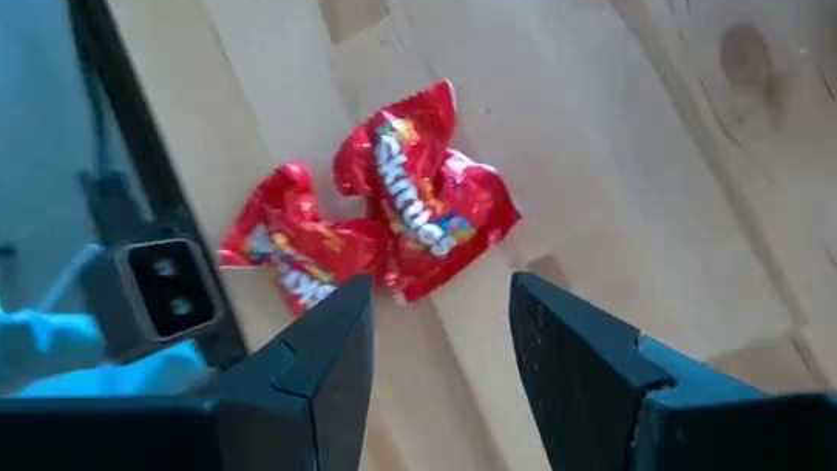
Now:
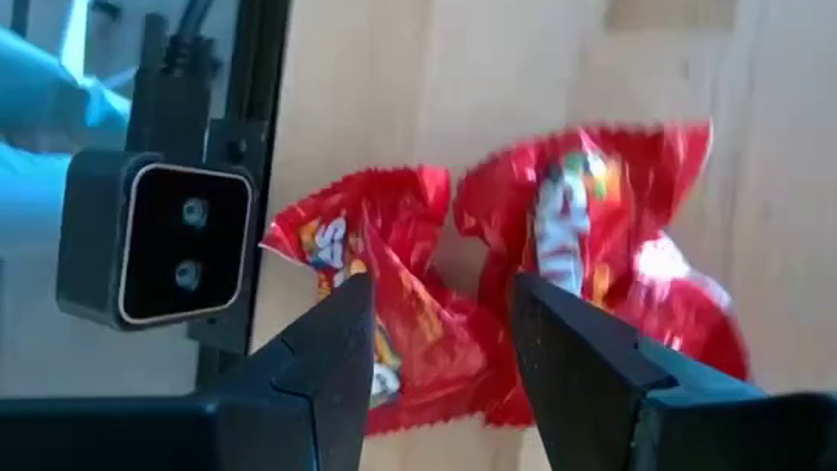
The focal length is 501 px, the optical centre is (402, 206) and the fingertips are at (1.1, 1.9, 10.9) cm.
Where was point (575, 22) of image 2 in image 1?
[318, 48]
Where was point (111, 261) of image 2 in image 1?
[133, 312]
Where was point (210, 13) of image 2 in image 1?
[113, 159]
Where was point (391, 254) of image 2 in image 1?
[296, 221]
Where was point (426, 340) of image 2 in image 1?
[336, 251]
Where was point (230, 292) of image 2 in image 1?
[212, 311]
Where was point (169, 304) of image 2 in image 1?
[179, 326]
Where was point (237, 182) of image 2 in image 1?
[182, 244]
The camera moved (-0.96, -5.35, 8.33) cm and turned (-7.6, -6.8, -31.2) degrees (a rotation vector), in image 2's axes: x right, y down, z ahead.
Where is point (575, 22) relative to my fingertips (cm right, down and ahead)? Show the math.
Match in image 1: (318, 48)
Lens distortion: small
Without the rotation = (318, 48) rotated by (7.6, 6.8, 31.2) degrees = (489, -31)
Parallax in x = 489 - 575 = -86 px
Pixels from centre = 489 - 402 = 87 px
Depth = (focal length × move right - pixels from centre × move ahead) / parallax = (501 × (-0.96) - 87 × 8.33) / (-86) = (-480.96 - 724.71) / (-86) = -1205.67 / (-86) = 14.0 cm
Right of the camera = (x - centre x) × depth / focal length = (575 - 402) × 14.0 / 501 = 4.8 cm
Down from the camera = (y - centre y) × depth / focal length = (22 - 206) × 14.0 / 501 = -5.1 cm
Offset = (right, down, depth) - fingertips = (4.8, -5.1, 14.0) - (1.1, 1.9, 10.9) = (3.7, -7.0, 3.1) cm
Between the fingers? no
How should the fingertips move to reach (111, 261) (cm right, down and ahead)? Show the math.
Match in image 1: (133, 312)
Lens distortion: small
Without the rotation = (133, 312) rotated by (7.6, 6.8, 31.2) degrees = (205, 113)
Parallax in y = 113 - 261 = -148 px
Pixels from centre = 113 - 206 = -93 px
Depth = (focal length × move down - pixels from centre × move ahead) / parallax = (501 × (-5.35) - (-93) × 8.33) / (-148) = (-2680.35 - (-774.69)) / (-148) = -1905.66 / (-148) = 12.9 cm
Right of the camera = (x - centre x) × depth / focal length = (111 - 402) × 12.9 / 501 = -7.5 cm
Down from the camera = (y - centre y) × depth / focal length = (261 - 206) × 12.9 / 501 = 1.4 cm
Offset = (right, down, depth) - fingertips = (-7.5, 1.4, 12.9) - (1.1, 1.9, 10.9) = (-8.6, -0.5, 2.0) cm
Between the fingers? no
